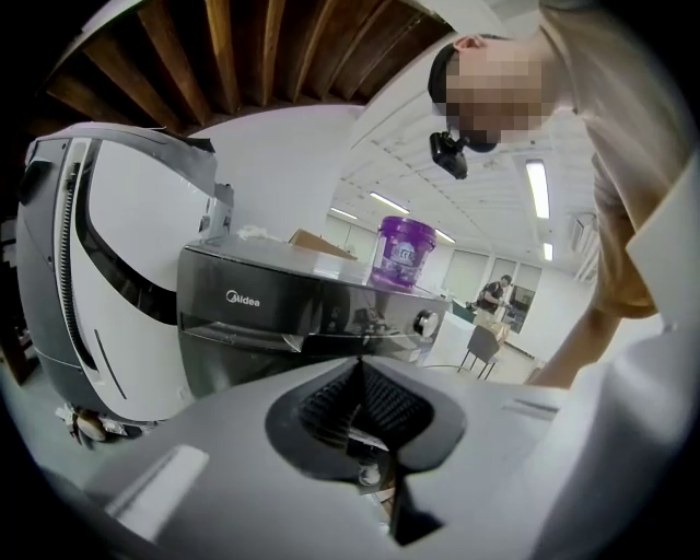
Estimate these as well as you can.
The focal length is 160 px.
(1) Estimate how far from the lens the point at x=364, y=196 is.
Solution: 430.5 centimetres
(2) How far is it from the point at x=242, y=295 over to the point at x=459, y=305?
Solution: 586.8 centimetres
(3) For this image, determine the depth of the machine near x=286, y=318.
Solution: 22.8 centimetres
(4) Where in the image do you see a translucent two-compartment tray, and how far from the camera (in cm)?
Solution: can't see any translucent two-compartment tray
